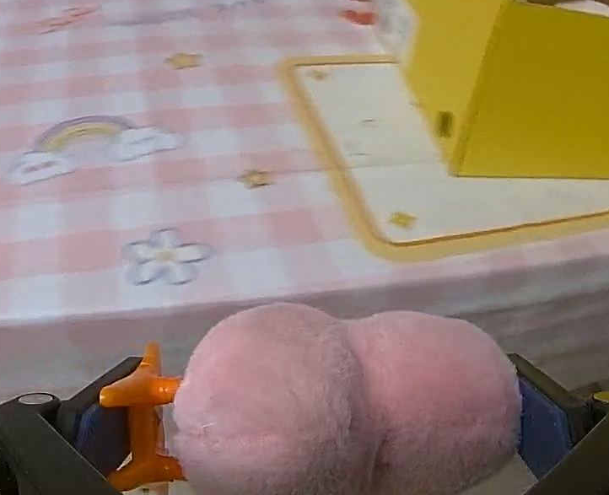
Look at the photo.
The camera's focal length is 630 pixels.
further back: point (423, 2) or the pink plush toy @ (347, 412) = point (423, 2)
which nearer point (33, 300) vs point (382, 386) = point (382, 386)
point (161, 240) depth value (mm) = 304
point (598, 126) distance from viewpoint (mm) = 354
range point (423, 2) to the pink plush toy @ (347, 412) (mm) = 361
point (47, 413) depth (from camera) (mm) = 98
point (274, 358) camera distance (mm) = 107
